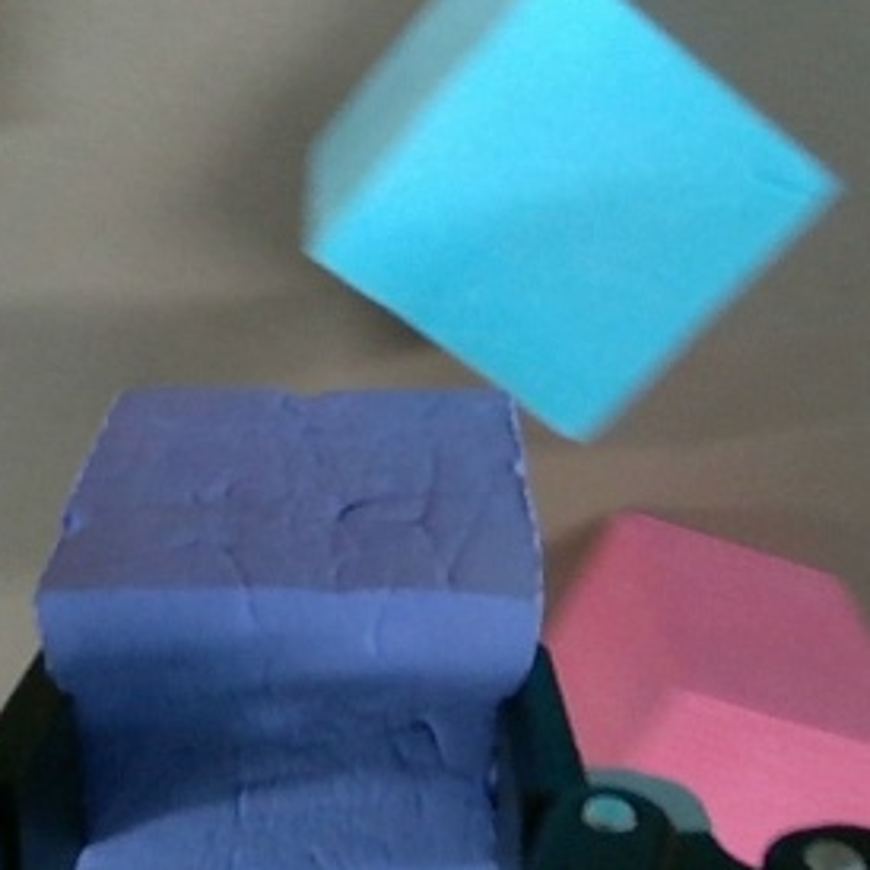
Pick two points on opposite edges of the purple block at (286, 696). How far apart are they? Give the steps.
Physical span ≈ 4.9 cm
Edge pixels: (74, 696), (503, 696)
Span in the image = 503 - 74 = 429 px
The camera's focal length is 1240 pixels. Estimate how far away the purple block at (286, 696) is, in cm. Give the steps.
Distance from the camera = focal length × physical span / span in the image = 1240 × 4.9 / 429 = 14.2 cm
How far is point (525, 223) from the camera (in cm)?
19.5
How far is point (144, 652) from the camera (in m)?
0.136
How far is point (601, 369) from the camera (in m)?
0.206
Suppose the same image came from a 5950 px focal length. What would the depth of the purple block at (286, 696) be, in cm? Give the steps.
Distance from the camera = focal length × physical span / span in the image = 5950 × 4.9 / 429 = 68.0 cm
